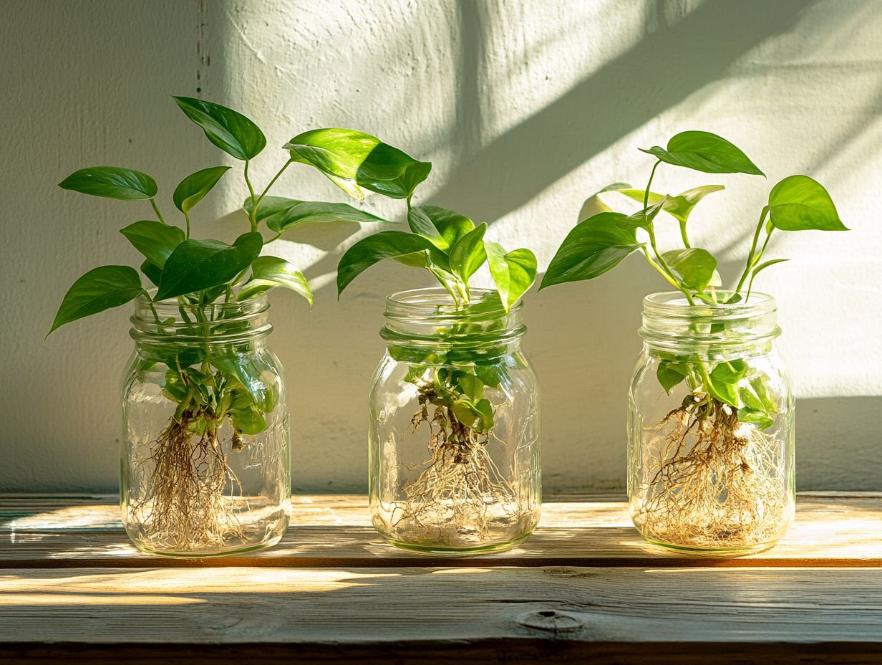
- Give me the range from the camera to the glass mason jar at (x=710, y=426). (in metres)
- ~0.701 m
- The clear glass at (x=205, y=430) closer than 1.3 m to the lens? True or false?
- True
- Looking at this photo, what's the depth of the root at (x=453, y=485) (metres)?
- ~0.708 m
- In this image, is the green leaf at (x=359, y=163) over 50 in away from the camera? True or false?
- False
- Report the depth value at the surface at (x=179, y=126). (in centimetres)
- ~76.2 cm
